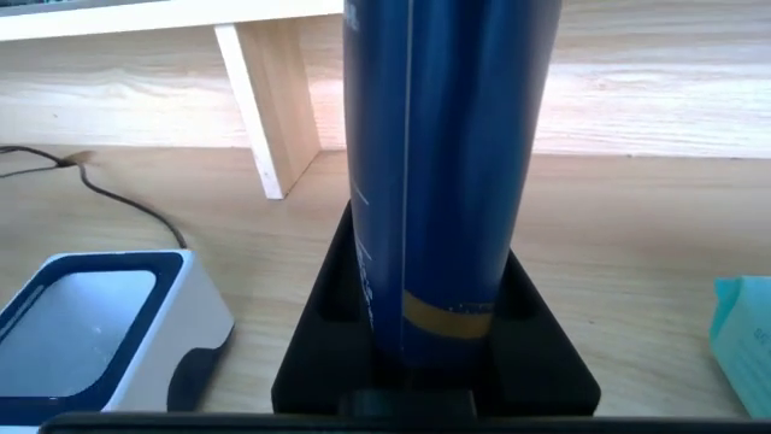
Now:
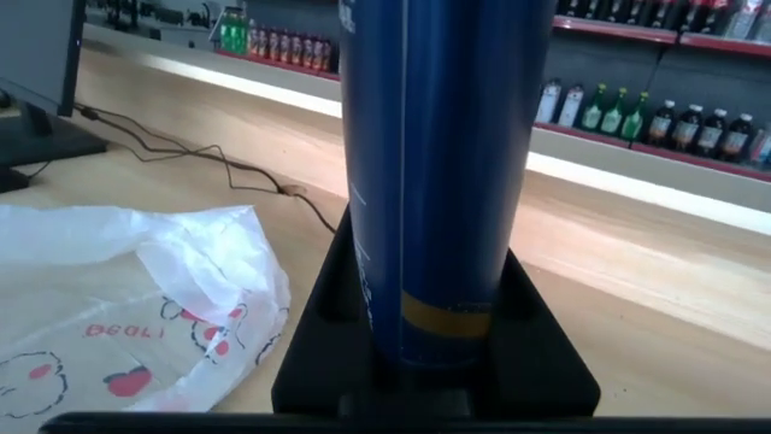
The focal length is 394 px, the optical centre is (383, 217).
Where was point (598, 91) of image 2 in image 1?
out of view
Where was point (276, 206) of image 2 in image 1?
[33, 184]
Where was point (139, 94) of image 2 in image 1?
out of view
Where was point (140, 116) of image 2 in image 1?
out of view
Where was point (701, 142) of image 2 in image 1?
out of view
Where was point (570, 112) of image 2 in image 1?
out of view
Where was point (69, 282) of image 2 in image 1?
out of view
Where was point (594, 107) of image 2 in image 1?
out of view
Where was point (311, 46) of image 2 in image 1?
out of view
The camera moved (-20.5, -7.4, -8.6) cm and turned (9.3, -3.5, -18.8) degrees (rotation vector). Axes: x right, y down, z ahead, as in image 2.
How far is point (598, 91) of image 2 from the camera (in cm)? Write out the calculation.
Match in image 1: out of view, so can't triangulate
Depth ≈ 171.9 cm
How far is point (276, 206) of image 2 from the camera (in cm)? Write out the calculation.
Match in image 1: (33, 184)
Lens distortion: small
Corrected for the turn = (33, 184) rotated by (-9.3, 3.5, 18.8) degrees = (97, 147)
Shift in x = 97 − 276 = -179 px
Pixels from centre = 97 − 383 = -286 px
Depth = (focal length × move right − pixels from centre × move ahead) / shift = (394 × (-20.5) − (-286) × (-8.6)) / (-179) = (-8077 − 2459.6) / (-179) = -10536.6 / (-179) = 58.9 cm
